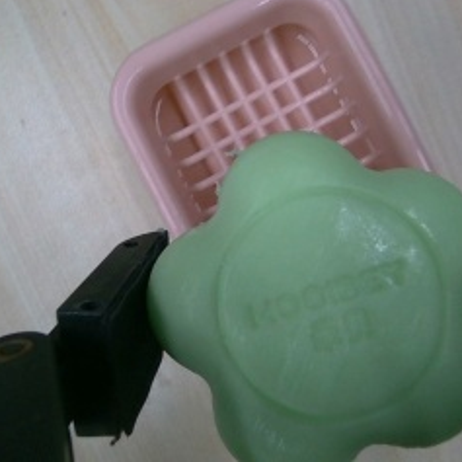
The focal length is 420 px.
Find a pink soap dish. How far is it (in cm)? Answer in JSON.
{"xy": [268, 69], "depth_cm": 14.7}
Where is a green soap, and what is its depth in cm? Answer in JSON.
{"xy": [310, 291], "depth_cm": 6.7}
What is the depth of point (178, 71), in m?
0.136
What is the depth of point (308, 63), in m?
0.142
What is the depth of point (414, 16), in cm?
16.5
